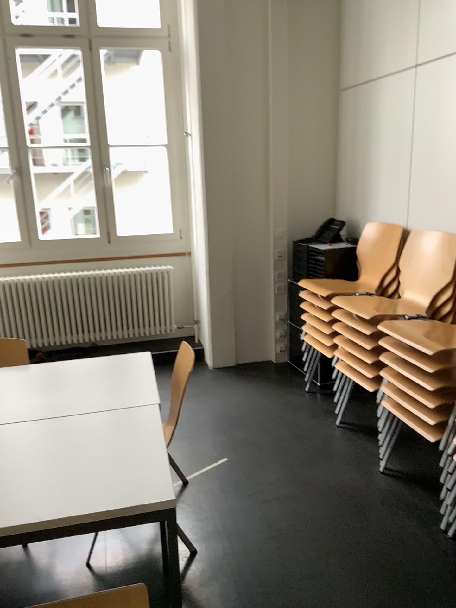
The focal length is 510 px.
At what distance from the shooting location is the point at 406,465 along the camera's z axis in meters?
2.74

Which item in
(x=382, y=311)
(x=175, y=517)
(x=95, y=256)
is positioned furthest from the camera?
(x=95, y=256)

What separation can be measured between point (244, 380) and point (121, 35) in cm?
289

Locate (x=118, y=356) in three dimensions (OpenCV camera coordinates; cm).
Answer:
(-52, 28, 241)

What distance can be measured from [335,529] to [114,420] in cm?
117

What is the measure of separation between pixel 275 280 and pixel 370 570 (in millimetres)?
2465

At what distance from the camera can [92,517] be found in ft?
4.53

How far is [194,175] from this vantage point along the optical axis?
416 centimetres

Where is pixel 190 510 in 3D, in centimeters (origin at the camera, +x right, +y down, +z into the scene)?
(-18, 103, 244)

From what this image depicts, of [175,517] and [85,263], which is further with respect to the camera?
[85,263]

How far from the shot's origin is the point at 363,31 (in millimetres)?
3529

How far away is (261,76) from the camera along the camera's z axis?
3783 millimetres

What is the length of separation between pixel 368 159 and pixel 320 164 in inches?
20.5

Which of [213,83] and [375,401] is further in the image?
[213,83]

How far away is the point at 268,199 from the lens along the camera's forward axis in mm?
4023

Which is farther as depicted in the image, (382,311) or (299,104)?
(299,104)

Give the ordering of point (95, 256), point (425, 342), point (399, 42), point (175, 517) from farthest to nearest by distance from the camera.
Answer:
point (95, 256)
point (399, 42)
point (175, 517)
point (425, 342)

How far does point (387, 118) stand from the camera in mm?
3305

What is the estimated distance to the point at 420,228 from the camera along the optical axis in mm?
3062

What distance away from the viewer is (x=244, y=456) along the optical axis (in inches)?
114

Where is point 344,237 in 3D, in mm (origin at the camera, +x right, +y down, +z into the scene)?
(874, -446, 3764)

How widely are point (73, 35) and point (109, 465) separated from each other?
352cm

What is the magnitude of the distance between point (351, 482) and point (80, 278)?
269 centimetres
